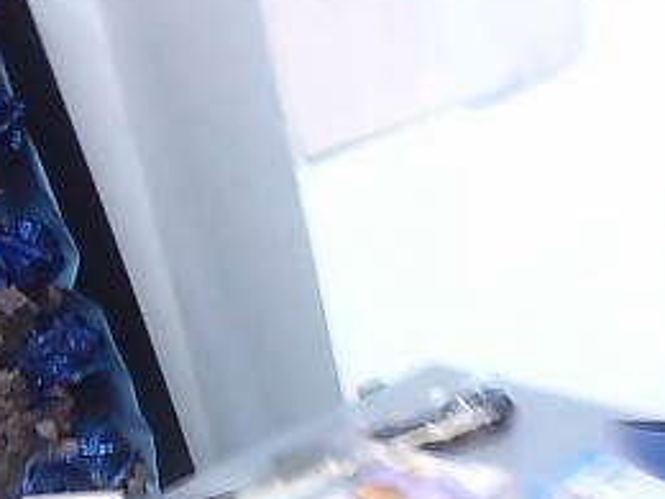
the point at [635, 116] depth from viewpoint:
0.94 m.
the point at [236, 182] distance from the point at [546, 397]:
0.29 m.
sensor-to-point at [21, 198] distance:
0.73 m.
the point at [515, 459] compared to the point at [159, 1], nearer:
The point at [515, 459].
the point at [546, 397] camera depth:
0.59 m.
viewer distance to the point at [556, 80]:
0.88 m.
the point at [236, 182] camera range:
0.79 m.
